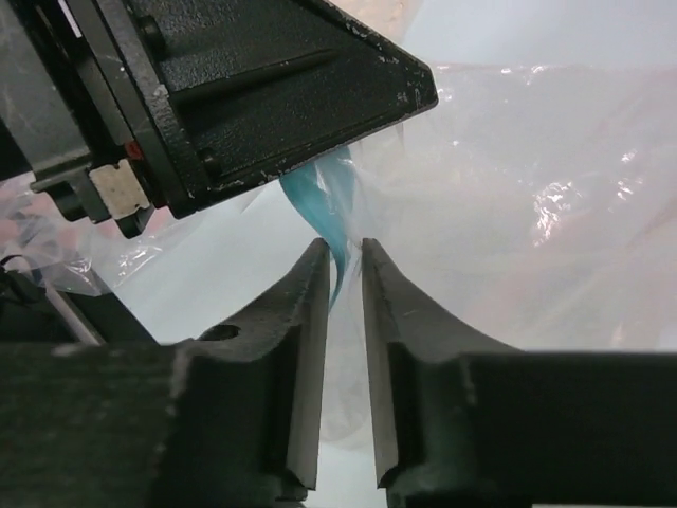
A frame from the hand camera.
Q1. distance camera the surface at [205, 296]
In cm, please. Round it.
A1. 37 cm from the camera.

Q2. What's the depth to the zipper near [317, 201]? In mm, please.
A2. The zipper near [317, 201] sits about 139 mm away.

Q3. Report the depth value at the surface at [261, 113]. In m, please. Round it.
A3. It's about 0.12 m away.

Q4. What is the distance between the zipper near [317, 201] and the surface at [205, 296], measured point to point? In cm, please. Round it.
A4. Just about 27 cm.

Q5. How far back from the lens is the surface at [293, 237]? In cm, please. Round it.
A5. Somewhere near 40 cm.

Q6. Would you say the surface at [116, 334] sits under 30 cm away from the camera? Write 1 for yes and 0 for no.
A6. 0

